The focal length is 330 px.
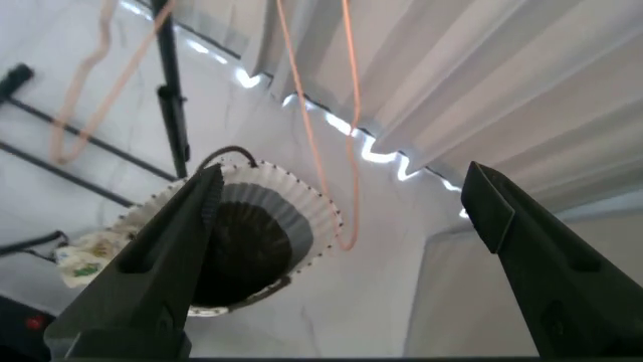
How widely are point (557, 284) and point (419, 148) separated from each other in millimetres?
1309

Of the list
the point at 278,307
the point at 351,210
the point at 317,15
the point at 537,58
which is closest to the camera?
the point at 537,58

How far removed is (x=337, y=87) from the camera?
1.306 meters

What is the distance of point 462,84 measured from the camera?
1.019 meters

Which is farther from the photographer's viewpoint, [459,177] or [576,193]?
[459,177]

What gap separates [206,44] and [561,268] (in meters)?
1.504

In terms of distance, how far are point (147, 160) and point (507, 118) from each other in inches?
49.40

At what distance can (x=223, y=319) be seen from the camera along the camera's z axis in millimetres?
1069

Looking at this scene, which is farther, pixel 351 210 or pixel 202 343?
pixel 351 210

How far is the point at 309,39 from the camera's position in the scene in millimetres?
1088

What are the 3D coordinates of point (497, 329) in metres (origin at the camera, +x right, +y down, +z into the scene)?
(0.533, 0.439, 0.955)

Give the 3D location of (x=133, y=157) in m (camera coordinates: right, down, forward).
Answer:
(-0.655, -0.085, 1.143)

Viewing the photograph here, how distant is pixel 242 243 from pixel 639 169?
4.238 feet

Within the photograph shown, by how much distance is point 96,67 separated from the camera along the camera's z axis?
120.8 centimetres

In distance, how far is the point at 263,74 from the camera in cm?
141.1

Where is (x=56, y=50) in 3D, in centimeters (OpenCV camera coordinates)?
(-96.3, -48.1, 118.1)

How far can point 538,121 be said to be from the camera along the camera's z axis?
1034 mm

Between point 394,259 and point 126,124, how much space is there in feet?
3.804

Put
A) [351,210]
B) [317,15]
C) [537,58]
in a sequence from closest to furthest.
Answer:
[537,58] → [317,15] → [351,210]

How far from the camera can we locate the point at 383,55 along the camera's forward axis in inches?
42.13

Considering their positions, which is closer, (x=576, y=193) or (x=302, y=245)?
(x=302, y=245)

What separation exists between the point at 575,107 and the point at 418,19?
52.8 centimetres

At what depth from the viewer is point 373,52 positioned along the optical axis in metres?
1.077
